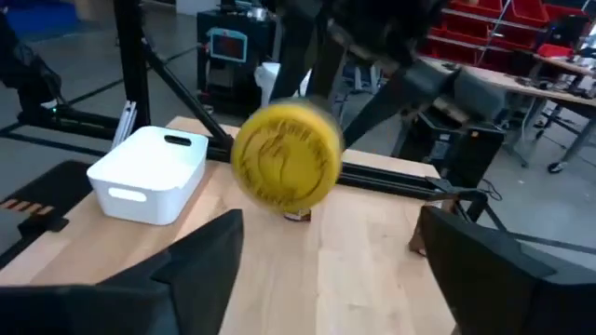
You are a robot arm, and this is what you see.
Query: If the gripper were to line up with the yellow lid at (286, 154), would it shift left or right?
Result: Pretty sure it's left.
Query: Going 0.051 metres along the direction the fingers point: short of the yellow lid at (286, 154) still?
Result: Nope
